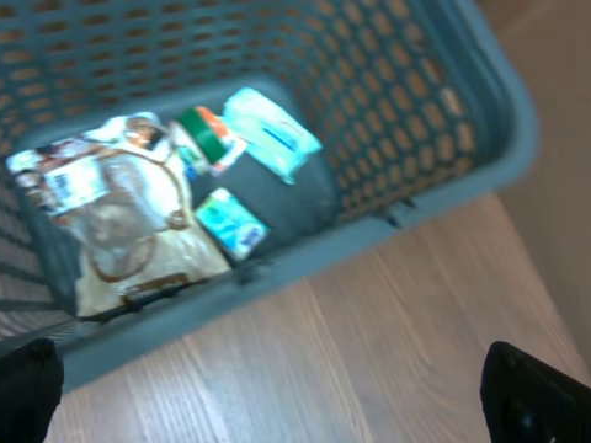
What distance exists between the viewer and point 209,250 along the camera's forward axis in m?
0.42

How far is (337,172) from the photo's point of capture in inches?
20.51

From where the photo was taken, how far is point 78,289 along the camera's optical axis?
393 mm

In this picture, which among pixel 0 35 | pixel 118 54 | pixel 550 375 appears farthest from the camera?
pixel 118 54

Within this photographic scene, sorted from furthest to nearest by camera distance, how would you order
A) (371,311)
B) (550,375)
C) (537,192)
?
1. (537,192)
2. (371,311)
3. (550,375)

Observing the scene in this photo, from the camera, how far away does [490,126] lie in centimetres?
33.3

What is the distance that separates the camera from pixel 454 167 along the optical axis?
0.35 metres

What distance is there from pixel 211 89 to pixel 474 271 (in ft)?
1.53

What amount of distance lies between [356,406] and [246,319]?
0.570ft

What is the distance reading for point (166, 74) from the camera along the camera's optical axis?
447 mm

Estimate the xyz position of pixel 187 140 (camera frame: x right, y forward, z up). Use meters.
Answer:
(-0.111, 0.405, 0.083)

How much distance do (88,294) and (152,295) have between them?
6.6 centimetres

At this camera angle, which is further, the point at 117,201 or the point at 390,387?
the point at 390,387

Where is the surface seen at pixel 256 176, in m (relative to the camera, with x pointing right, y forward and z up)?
(-0.050, 0.502, 0.056)

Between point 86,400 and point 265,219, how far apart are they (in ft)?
0.91

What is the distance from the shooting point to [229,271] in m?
0.43

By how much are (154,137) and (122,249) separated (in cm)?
11.8

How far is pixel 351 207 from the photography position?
49.9 centimetres

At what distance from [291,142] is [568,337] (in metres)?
0.53

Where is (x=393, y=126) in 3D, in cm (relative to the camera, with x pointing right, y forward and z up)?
(10.0, 42.5, 9.9)

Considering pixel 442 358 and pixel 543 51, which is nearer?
pixel 442 358

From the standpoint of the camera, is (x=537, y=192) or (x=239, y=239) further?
(x=537, y=192)

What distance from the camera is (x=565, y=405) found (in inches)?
2.87
